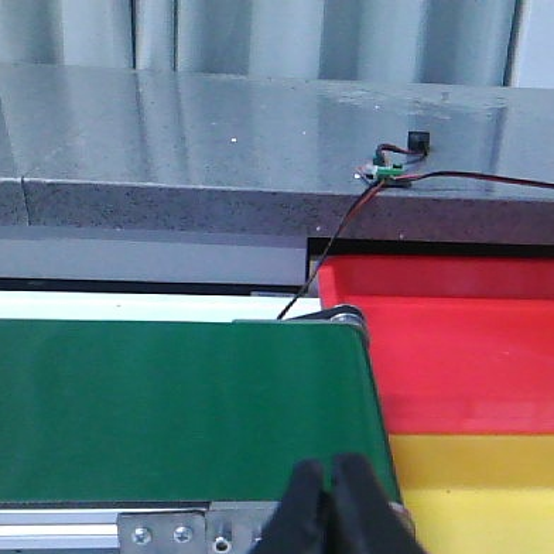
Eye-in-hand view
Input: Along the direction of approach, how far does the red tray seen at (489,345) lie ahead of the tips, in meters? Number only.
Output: 0.392
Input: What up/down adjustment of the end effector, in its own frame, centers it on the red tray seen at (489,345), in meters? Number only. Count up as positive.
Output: -0.131
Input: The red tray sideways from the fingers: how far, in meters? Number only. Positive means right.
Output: 0.126
